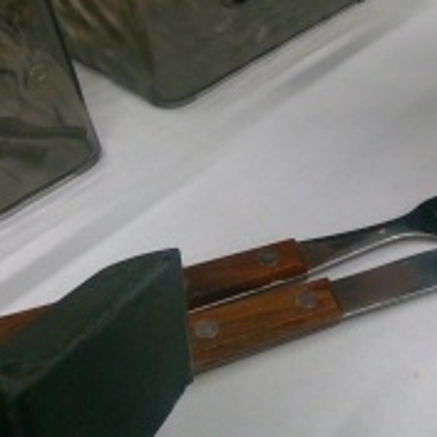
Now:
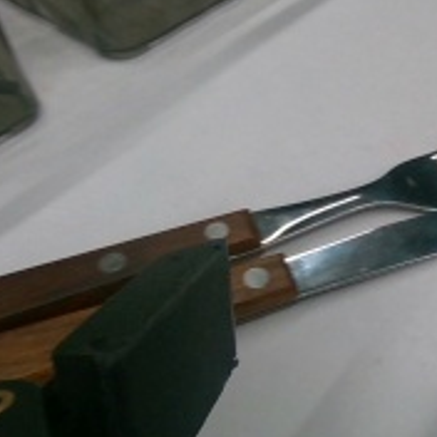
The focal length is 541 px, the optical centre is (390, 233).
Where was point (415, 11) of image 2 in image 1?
[433, 65]
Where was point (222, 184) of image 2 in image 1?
[266, 218]
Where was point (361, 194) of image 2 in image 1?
[394, 226]
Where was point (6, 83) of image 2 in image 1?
[74, 129]
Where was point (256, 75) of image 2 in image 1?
[293, 122]
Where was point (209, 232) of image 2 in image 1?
[260, 259]
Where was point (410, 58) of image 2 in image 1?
[430, 106]
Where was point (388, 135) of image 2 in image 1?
[414, 174]
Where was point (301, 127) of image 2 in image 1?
[335, 168]
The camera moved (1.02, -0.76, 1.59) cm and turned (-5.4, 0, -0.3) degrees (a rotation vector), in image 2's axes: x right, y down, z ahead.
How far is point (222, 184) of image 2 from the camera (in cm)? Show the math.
Same point in image 1: (266, 218)
Lens distortion: small
Without the rotation = (266, 218) rotated by (5.4, 0, 0.3) degrees = (265, 166)
Shift in x = 265 − 222 = 43 px
Pixels from centre = 265 − 390 = -125 px
Depth = (focal length × move right − pixels from centre × move ahead) / shift = (541 × 1.02 − (-125) × 1.59) / 43 = (551.82 − (-198.75)) / 43 = 750.57 / 43 = 17.5 cm
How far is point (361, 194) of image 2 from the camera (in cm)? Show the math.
Same point in image 1: (394, 226)
Lens distortion: small
Without the rotation = (394, 226) rotated by (5.4, 0, 0.3) degrees = (394, 175)
Shift in x = 394 − 361 = 33 px
Pixels from centre = 394 − 390 = 4 px
Depth = (focal length × move right − pixels from centre × move ahead) / shift = (541 × 1.02 − 4 × 1.59) / 33 = (551.82 − 6.36) / 33 = 545.46 / 33 = 16.5 cm
